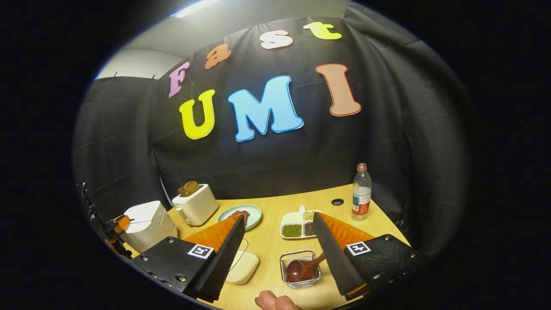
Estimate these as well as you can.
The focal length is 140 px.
Please determine how far apart the point at 269,109 and the point at 252,145 are. [cm] No need to be exact. -> About 22 cm.
Is the gap between the camera and the point at 250,91 smaller than 100 cm? Reply YES or NO. -> YES
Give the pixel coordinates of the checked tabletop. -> I don't see any checked tabletop in this image.
